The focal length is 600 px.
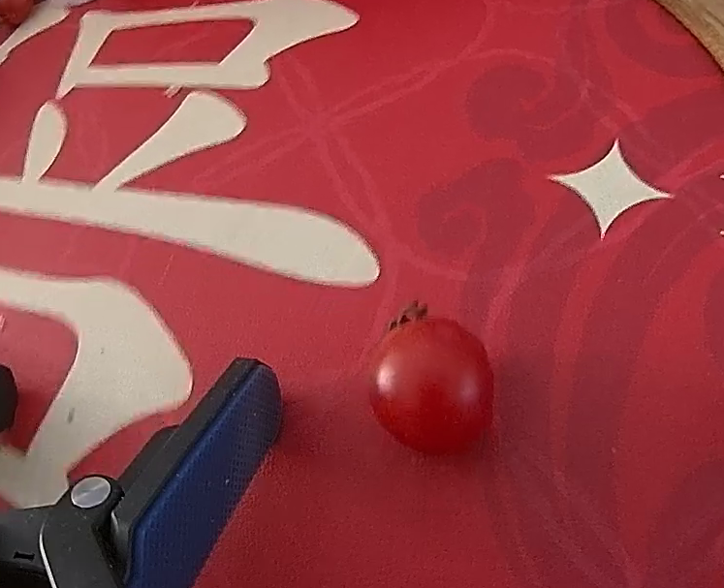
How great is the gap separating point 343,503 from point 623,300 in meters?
0.070

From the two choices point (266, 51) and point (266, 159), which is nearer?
point (266, 159)

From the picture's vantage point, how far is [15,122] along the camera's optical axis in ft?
0.640

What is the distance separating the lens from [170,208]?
15.5 cm

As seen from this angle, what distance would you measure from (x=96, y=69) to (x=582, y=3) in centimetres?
17.3

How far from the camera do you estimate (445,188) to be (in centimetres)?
13.8

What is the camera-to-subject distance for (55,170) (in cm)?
17.5

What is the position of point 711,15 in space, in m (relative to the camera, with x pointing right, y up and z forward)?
(0.097, 0.079, 0.135)

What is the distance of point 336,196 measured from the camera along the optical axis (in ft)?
0.473

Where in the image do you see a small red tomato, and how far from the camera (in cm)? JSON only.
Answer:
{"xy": [431, 383], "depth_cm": 9.9}

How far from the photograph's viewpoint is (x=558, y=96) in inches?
5.65

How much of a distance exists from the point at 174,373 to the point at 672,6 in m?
0.170

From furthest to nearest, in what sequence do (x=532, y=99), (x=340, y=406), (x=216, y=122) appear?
(x=216, y=122) > (x=532, y=99) > (x=340, y=406)

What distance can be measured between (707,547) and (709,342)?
0.140 feet

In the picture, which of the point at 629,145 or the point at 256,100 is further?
the point at 256,100

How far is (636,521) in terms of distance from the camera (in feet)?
0.315

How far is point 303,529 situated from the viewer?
0.111 metres

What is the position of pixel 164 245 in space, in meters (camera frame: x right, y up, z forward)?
(-0.052, 0.011, 0.150)
